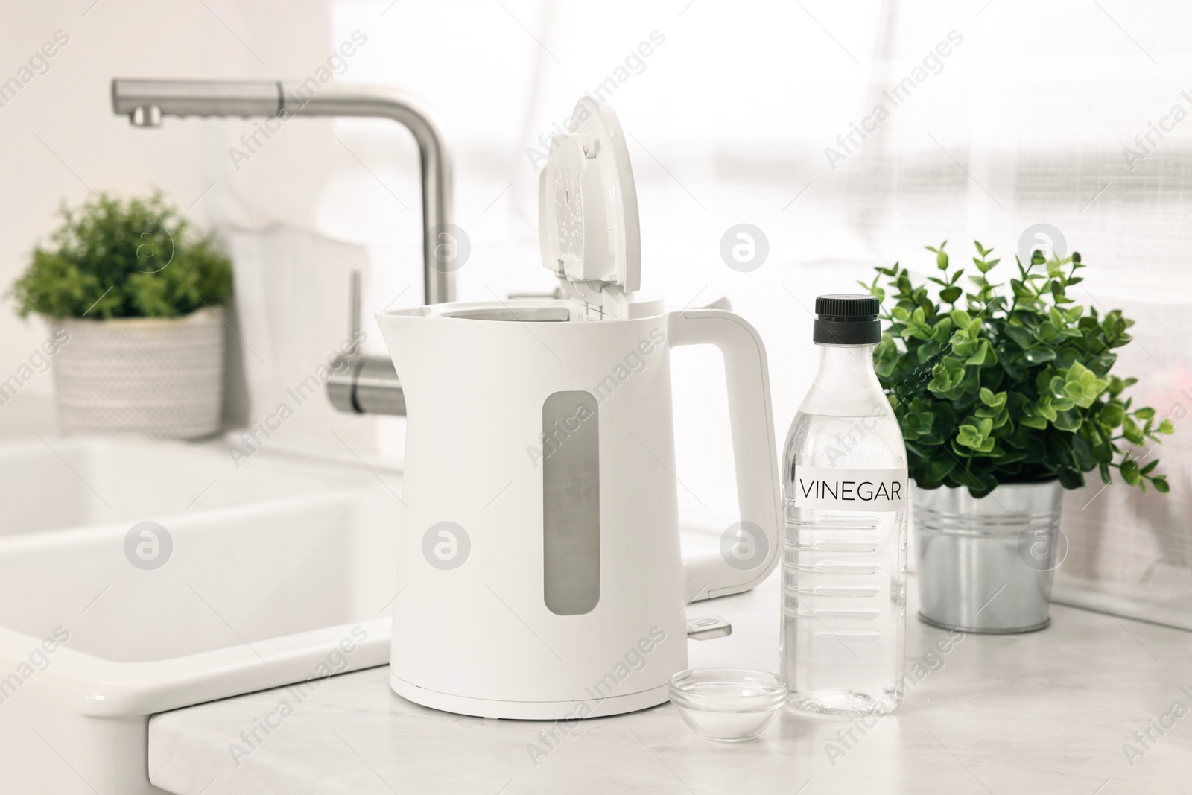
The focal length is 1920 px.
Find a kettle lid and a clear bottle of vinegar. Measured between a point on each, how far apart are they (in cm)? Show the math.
Kettle lid: pixel (590, 211), depth: about 103.9 cm
Clear bottle of vinegar: pixel (844, 524), depth: about 107.6 cm
Offset across the image: about 22.4 cm
Depth offset = 107.6 - 103.9 = 3.7 cm
Total distance = sqrt(offset across the image^2 + depth offset^2) = sqrt(22.4^2 + 3.7^2) = 22.7 cm
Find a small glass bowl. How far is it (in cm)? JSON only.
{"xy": [727, 701], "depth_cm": 101.0}
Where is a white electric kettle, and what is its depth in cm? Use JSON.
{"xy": [563, 470], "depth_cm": 105.6}
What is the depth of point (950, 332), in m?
1.22
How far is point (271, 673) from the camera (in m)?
1.10
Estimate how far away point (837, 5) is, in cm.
139.6
